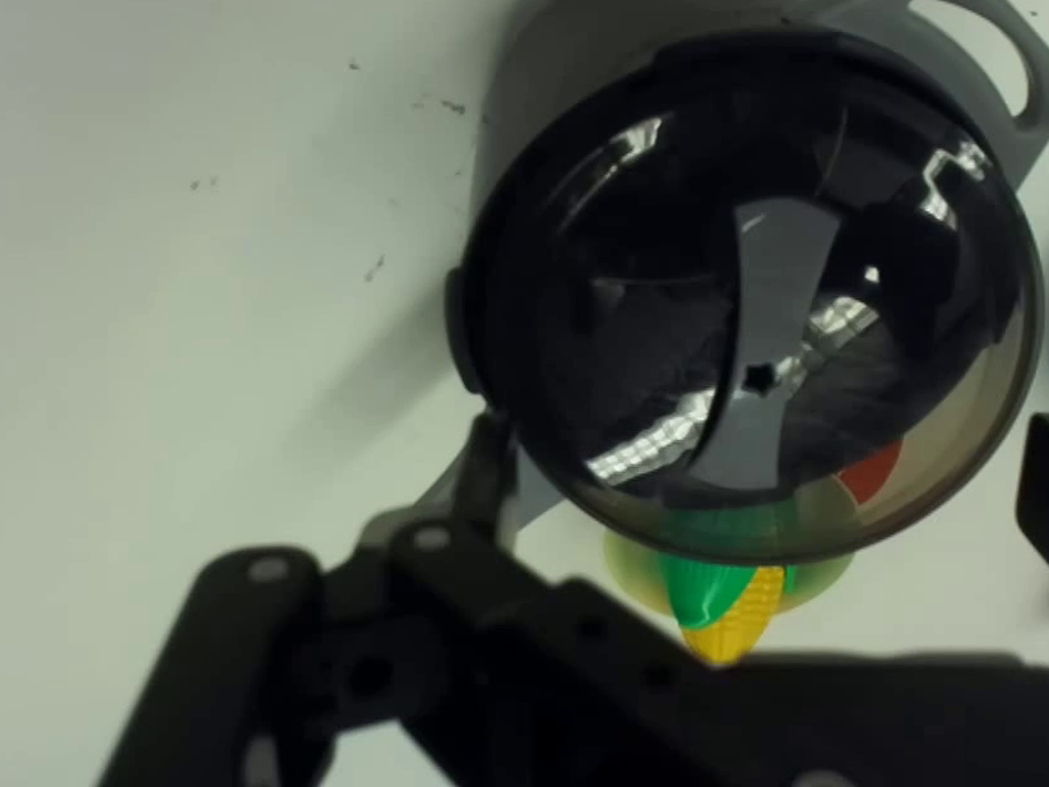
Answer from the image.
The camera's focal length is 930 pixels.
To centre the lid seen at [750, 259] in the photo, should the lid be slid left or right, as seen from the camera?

Left

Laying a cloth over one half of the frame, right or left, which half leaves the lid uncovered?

Left

